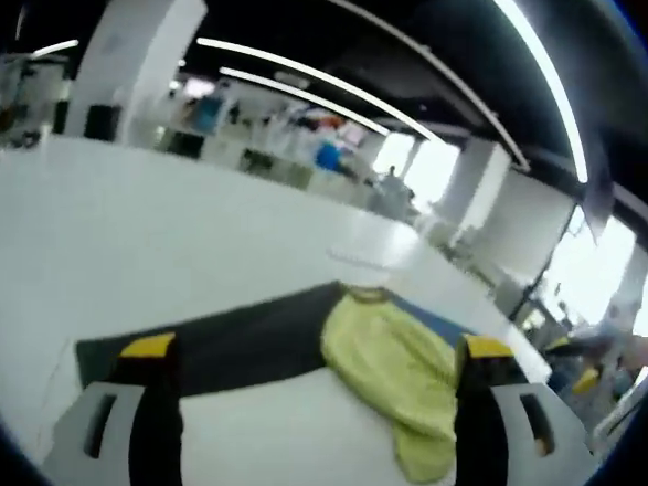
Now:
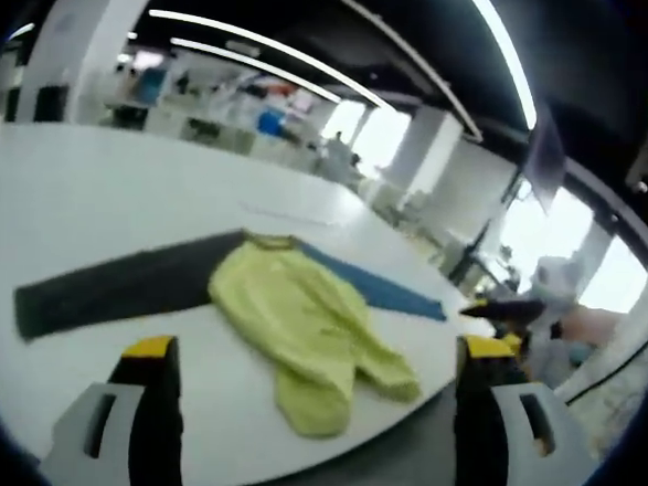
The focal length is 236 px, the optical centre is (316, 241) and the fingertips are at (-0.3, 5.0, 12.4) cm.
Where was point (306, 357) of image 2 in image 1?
[418, 412]
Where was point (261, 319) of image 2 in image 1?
[376, 379]
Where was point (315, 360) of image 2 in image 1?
[426, 415]
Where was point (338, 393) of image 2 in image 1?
[449, 443]
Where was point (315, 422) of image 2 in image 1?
[429, 470]
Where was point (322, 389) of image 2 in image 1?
[435, 440]
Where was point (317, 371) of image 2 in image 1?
[430, 425]
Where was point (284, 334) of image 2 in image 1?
[398, 392]
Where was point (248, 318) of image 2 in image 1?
[366, 379]
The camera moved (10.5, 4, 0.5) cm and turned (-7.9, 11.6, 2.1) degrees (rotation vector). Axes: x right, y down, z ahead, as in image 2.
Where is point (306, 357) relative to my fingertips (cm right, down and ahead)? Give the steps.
Match in image 1: (418, 412)
Lens distortion: too large to triangulate
Estimated depth ≈ 27.2 cm
Right of the camera ≈ -1.3 cm
Down from the camera ≈ 14.6 cm
From the fingertips = (right, down, depth) - fingertips = (-1.3, 14.6, 27.2) - (-0.3, 5.0, 12.4) = (-1.0, 9.6, 14.8) cm
If I closed now, would that point be between the fingertips? no
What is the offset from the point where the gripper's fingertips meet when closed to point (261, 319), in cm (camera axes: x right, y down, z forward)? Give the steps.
Match in image 1: (376, 379)
Lens distortion: too large to triangulate
Estimated depth ≈ 29.5 cm
Right of the camera ≈ -7.3 cm
Down from the camera ≈ 10.4 cm
From the fingertips = (right, down, depth) - fingertips = (-7.3, 10.4, 29.5) - (-0.3, 5.0, 12.4) = (-7.0, 5.4, 17.1) cm
If I closed now, would that point be between the fingertips? no
